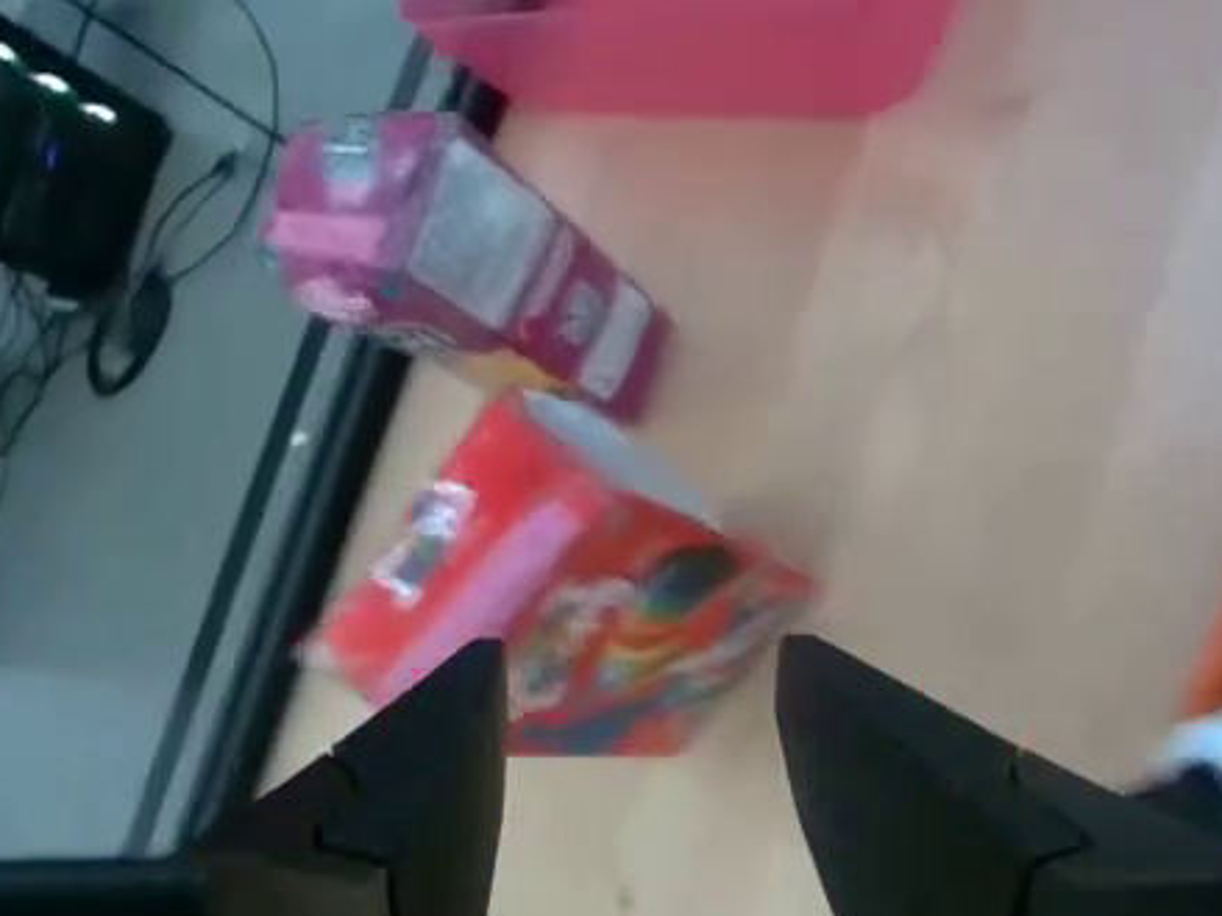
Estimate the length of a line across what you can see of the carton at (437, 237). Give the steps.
Actual size ≈ 13.0 cm
Edge pixels: (282, 172), (667, 333)
Size in pixels = √((667 − 282)² + (333 − 172)²) = 417 px
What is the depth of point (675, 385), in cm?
30.7
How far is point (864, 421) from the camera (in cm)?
26.9
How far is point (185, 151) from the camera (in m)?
2.153
